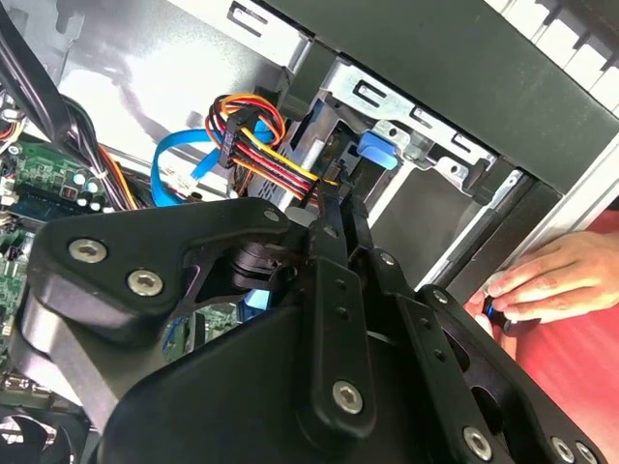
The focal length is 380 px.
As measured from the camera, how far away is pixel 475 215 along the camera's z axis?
0.177m

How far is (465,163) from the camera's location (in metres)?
0.167

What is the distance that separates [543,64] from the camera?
13.5 cm

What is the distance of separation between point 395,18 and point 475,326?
0.320ft

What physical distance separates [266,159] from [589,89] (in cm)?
34.6

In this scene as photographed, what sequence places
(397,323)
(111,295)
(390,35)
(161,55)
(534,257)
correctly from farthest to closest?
(534,257)
(161,55)
(390,35)
(397,323)
(111,295)

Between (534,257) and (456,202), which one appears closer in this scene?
(456,202)

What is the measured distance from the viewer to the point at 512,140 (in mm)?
149

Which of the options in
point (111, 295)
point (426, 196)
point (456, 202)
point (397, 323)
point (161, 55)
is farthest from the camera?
point (161, 55)

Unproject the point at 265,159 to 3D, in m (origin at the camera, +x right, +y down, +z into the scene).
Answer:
(-0.017, -0.028, 0.155)

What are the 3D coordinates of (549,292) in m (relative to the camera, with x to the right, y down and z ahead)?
(0.252, 0.066, 0.396)

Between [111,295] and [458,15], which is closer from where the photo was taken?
[111,295]

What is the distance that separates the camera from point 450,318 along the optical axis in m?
0.114

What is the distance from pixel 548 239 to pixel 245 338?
1.507 feet

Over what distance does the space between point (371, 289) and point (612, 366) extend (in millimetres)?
575

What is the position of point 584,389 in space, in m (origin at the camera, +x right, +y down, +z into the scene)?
(0.382, 0.221, 0.522)

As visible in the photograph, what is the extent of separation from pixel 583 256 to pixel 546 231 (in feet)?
0.144

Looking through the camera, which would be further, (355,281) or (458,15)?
(458,15)

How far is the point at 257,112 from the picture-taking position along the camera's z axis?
16.3 centimetres

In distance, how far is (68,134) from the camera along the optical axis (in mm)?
201

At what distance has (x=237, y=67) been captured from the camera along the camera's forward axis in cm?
27.7

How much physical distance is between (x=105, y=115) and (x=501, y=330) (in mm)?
447

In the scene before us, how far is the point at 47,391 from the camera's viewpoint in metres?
0.365
